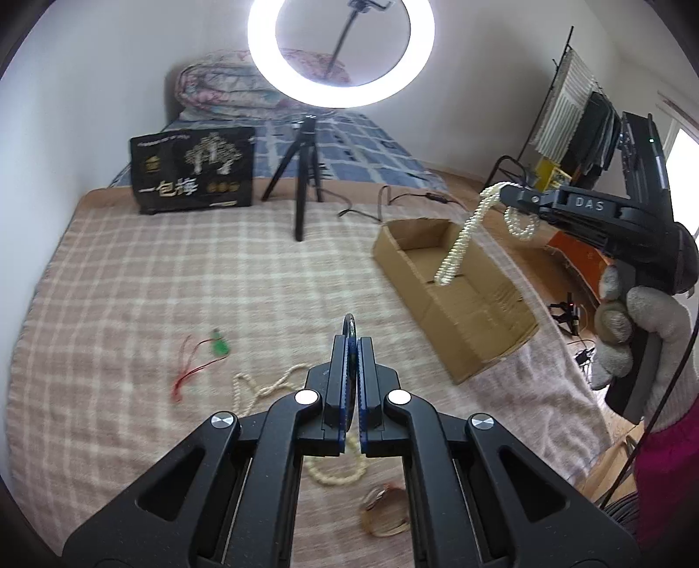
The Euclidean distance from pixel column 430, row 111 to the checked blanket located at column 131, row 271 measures 1.87 m.
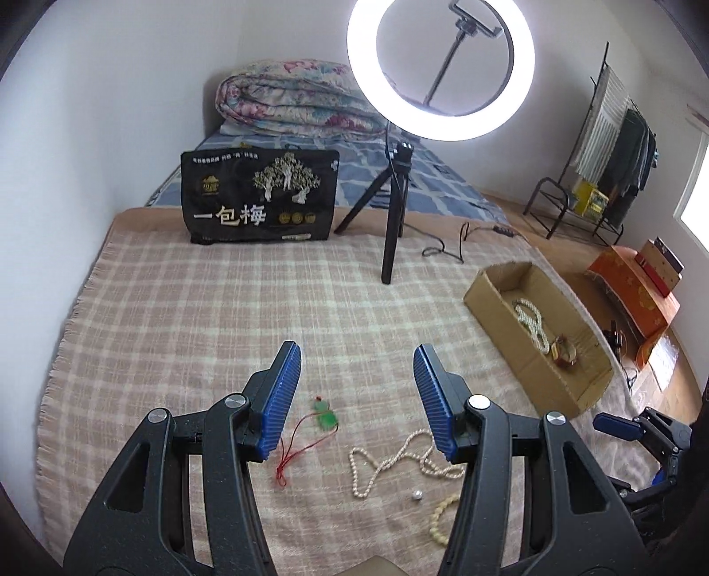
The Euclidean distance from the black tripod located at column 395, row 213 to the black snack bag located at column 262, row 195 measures 0.19 m.
